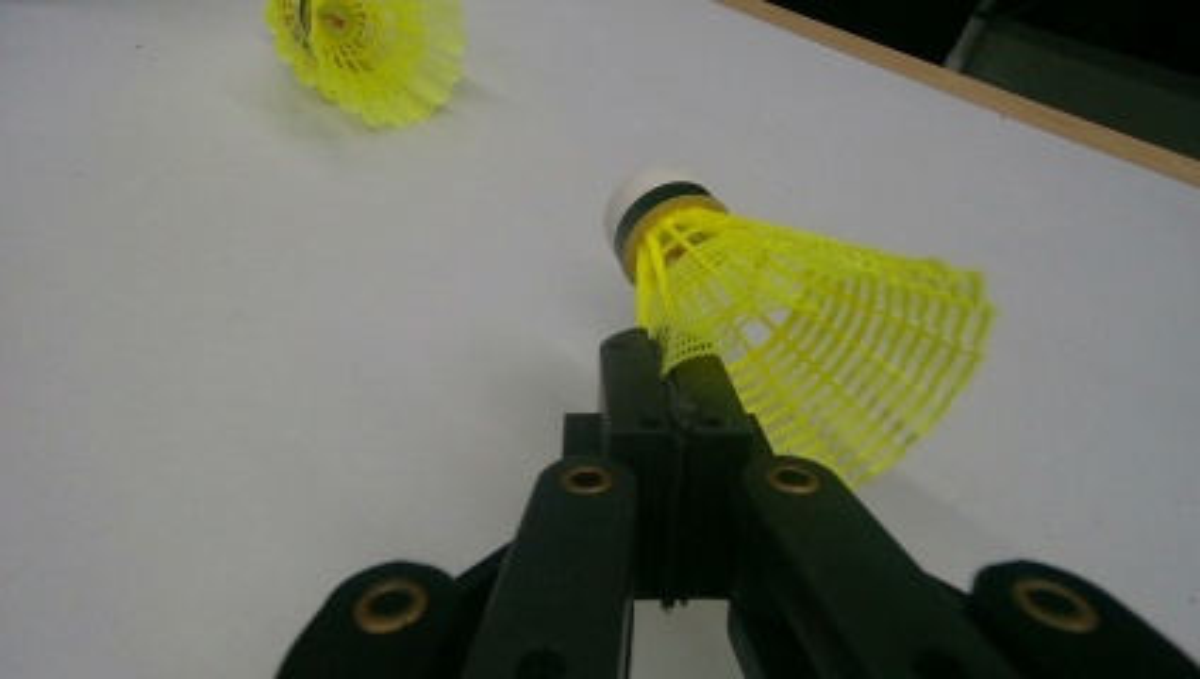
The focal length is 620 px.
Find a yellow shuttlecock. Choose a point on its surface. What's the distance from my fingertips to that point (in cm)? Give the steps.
Where the fingertips would meet: at (647, 375), depth ≈ 11.2 cm
Yellow shuttlecock: at (372, 49), depth ≈ 25.9 cm
Ahead = object depth − fingertip depth = 25.9 − 11.2 = 14.7 cm
Right of the fingertips ≈ -10.5 cm
Down from the fingertips ≈ -12.9 cm
Distance = √(ahead² + right² + down²) = √(14.7² + (-10.5)² + (-12.9)²) = 22.2 cm
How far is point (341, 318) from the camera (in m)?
0.18
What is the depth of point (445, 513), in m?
0.15
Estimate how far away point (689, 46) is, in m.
0.35
